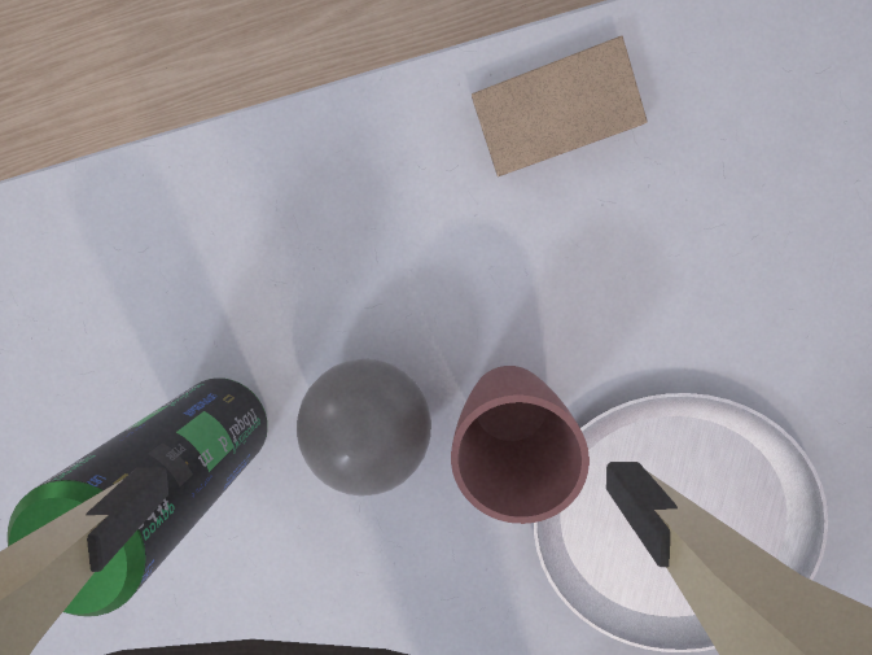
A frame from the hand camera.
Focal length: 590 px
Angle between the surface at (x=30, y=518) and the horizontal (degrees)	0
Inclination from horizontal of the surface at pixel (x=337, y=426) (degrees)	23
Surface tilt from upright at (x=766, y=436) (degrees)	64
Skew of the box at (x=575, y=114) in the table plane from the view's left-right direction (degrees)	19
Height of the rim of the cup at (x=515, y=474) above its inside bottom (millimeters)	66
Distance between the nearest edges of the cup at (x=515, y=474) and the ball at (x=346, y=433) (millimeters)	14
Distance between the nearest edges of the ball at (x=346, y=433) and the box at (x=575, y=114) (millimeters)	106
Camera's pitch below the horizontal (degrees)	77
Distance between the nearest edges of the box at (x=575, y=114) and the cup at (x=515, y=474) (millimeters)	95
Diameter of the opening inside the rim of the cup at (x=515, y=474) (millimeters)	51
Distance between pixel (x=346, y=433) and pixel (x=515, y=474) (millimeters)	86
